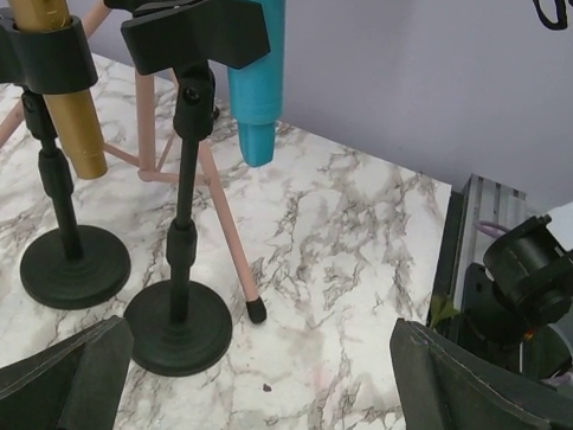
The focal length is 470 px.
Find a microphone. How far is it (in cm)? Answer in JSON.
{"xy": [257, 83], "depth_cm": 26.0}
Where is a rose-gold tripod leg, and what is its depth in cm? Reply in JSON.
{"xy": [91, 18], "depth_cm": 41.1}
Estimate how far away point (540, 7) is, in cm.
54.7
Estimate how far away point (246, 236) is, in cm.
57.9
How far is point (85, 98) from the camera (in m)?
0.328
